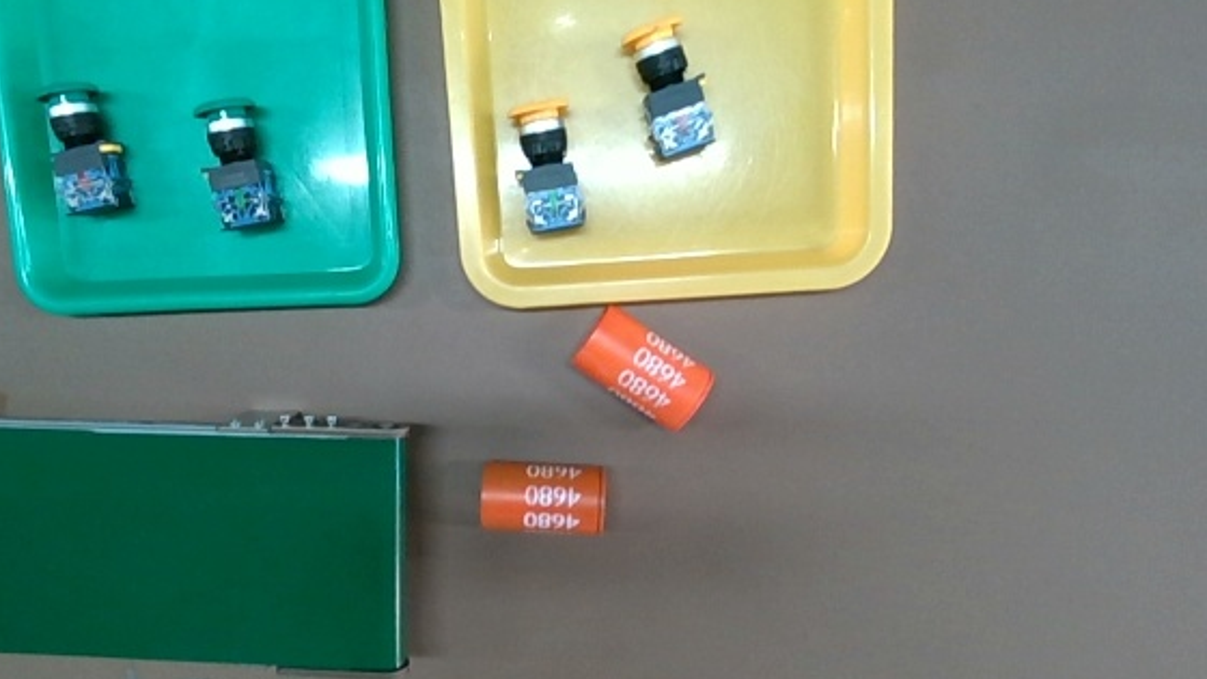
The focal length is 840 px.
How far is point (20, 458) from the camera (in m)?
0.51
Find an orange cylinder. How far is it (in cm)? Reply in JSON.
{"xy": [654, 376], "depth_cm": 51.7}
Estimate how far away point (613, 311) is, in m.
0.53
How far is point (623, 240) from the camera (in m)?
0.54
